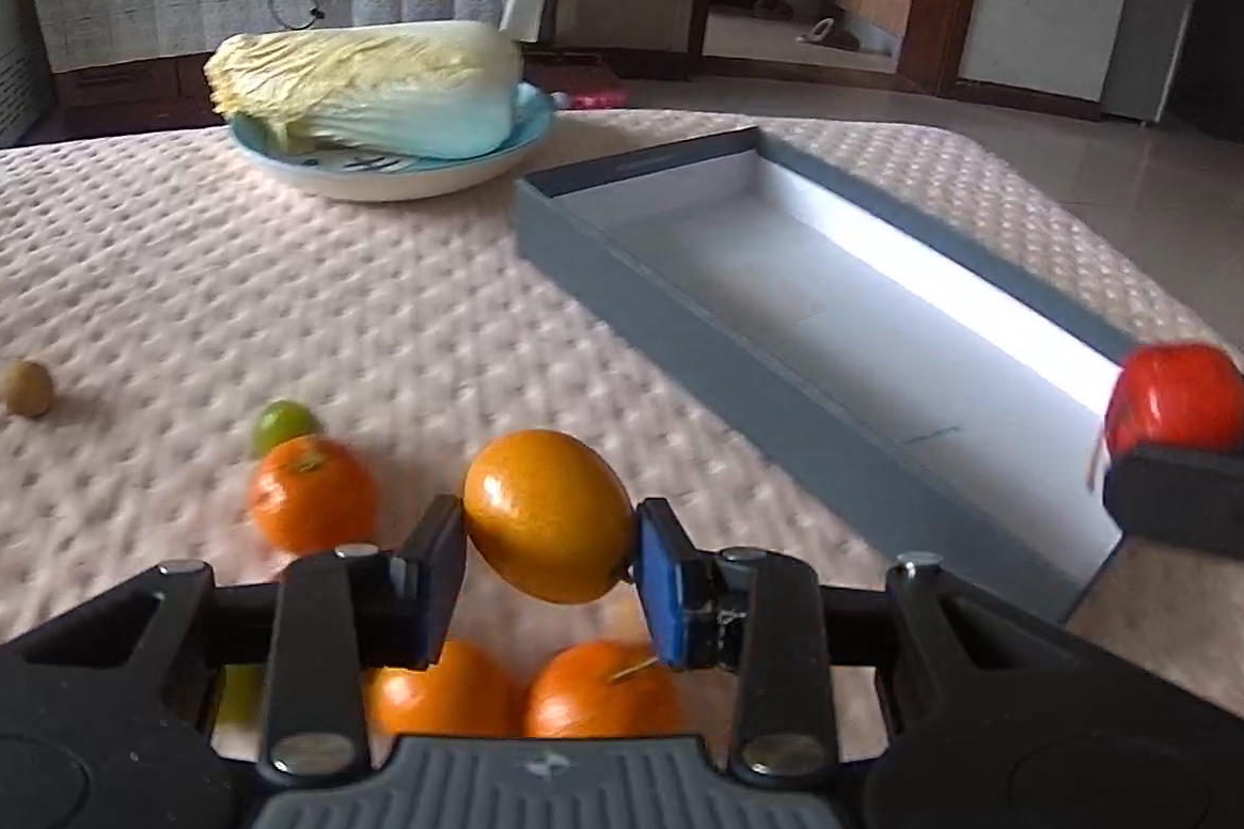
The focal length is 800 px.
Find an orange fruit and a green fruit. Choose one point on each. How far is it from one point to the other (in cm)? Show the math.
Orange fruit: at (550, 516), depth ≈ 13.6 cm
Green fruit: at (283, 419), depth ≈ 25.3 cm
Gap in the image plane ≈ 8.9 cm
Depth gap = 25.3 − 13.6 = 11.7 cm
Straight-line distance = √(gap in the image plane² + depth gap²) = √(8.9² + 11.7²) = 14.7 cm
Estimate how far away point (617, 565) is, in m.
0.14
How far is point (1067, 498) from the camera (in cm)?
26.7
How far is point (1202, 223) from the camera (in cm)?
191.4
